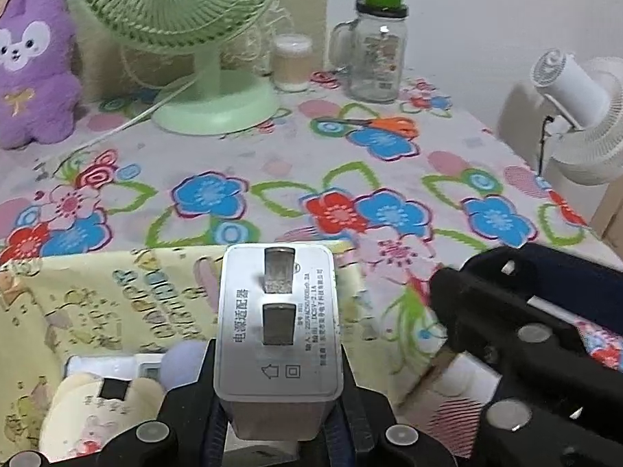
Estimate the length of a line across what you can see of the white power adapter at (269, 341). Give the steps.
Real size: about 2.6 cm
Opposite edges: (216, 341), (339, 341)
Apparent size = 339 - 216 = 123 px
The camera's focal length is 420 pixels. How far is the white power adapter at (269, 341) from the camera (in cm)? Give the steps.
Depth = focal length * real size / apparent size = 420 * 2.6 / 123 = 8.9 cm
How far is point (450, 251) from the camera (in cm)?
34.8
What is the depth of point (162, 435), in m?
0.077
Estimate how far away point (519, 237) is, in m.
0.362
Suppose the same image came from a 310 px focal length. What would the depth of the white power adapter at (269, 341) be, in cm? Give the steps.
Depth = focal length * real size / apparent size = 310 * 2.6 / 123 = 6.6 cm
